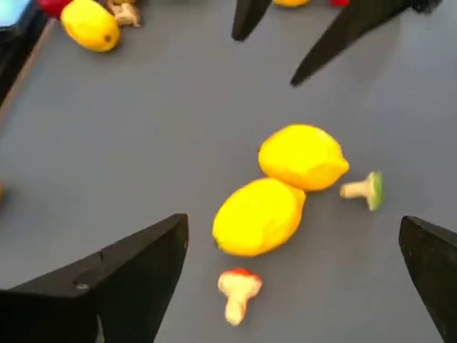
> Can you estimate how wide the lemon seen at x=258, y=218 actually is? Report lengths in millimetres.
Approximately 54 mm.
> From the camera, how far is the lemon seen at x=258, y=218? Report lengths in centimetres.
Approximately 21.0 cm.
